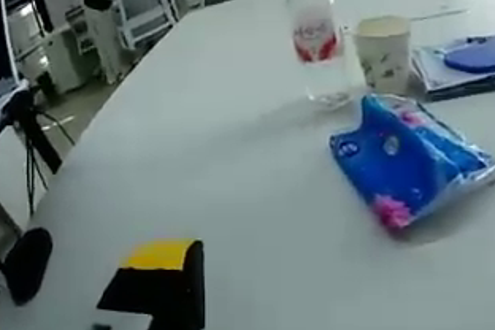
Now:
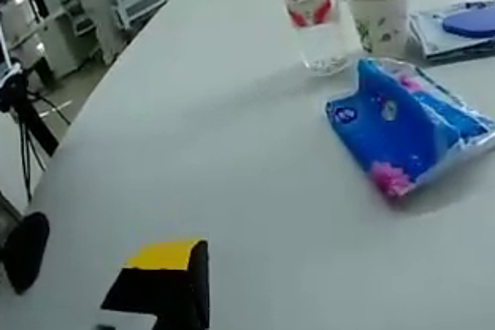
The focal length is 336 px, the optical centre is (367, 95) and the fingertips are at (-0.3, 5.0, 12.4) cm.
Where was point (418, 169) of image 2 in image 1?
[419, 203]
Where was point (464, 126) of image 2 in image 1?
[463, 161]
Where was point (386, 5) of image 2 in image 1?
[389, 42]
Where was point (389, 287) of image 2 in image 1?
[390, 314]
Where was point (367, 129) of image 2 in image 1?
[369, 163]
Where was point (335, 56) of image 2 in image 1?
[339, 90]
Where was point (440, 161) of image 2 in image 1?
[439, 194]
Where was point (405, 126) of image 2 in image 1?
[406, 160]
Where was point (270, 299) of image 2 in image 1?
[273, 321]
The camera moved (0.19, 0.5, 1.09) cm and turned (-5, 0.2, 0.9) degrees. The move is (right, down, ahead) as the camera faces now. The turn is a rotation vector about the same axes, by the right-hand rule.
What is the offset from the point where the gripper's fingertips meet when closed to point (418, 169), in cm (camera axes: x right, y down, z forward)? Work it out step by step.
Match in image 1: (419, 203)
Lens distortion: small
With the camera's turn undone = (419, 203) rotated by (5, -0.2, -0.9) degrees = (418, 171)
Parallax in y = 171 - 169 = 2 px, too small to triangulate
Estimated depth ≈ 23.1 cm
Right of the camera ≈ 3.6 cm
Down from the camera ≈ 5.3 cm
Offset = (right, down, depth) - fingertips = (3.6, 5.3, 23.1) - (-0.3, 5.0, 12.4) = (3.9, 0.3, 10.7) cm
Between the fingers? no
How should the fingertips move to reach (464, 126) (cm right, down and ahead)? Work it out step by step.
Match in image 1: (463, 161)
Lens distortion: small
With the camera's turn undone = (463, 161) rotated by (5, -0.2, -0.9) degrees = (461, 129)
Parallax in x = 461 - 464 = -3 px, too small to triangulate
Estimated depth ≈ 26.3 cm
Right of the camera ≈ 7.8 cm
Down from the camera ≈ 2.5 cm
Offset = (right, down, depth) - fingertips = (7.8, 2.5, 26.3) - (-0.3, 5.0, 12.4) = (8.1, -2.5, 13.9) cm
Between the fingers? no
